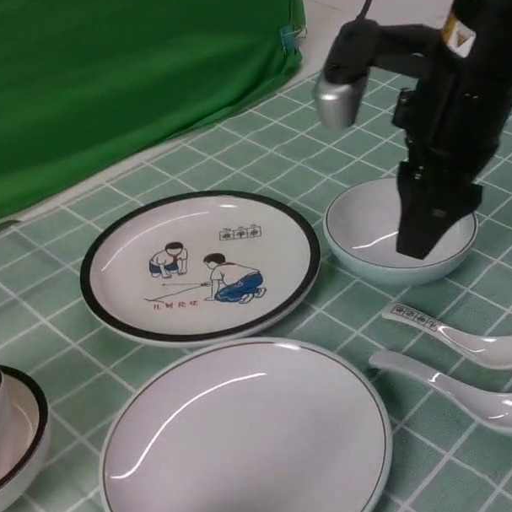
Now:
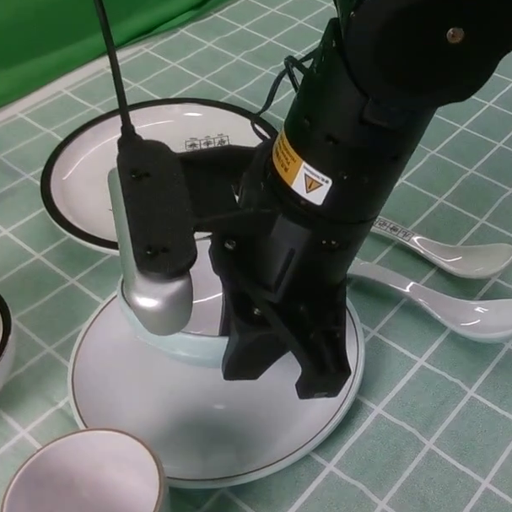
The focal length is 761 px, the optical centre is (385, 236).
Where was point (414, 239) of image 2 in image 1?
[440, 329]
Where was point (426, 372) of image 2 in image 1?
[454, 467]
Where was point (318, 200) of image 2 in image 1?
moved
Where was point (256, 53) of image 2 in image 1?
[288, 146]
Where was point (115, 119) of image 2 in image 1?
[155, 210]
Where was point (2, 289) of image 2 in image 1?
[39, 378]
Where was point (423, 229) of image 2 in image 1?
[449, 318]
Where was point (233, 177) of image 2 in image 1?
moved
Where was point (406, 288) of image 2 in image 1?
[432, 378]
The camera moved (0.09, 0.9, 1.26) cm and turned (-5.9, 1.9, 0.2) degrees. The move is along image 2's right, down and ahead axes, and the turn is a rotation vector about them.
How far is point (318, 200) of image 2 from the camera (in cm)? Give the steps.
In image 1: it moved, so can't triangulate
Depth: about 33.0 cm
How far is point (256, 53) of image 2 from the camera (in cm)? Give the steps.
In image 1: (288, 146)
Lens distortion: small
Without the rotation = (288, 146) rotated by (5.9, -1.9, -0.2) degrees = (260, 65)
Shift in y = 65 - 53 = 12 px
Pixels from centre = 65 - 236 = -171 px
Depth = (focal length * move down - pixels from centre * move ahead) / shift = (761 * 0.9 - (-171) * 1.26) / 12 = (684.9 - (-215.46)) / 12 = 900.36 / 12 = 75.0 cm
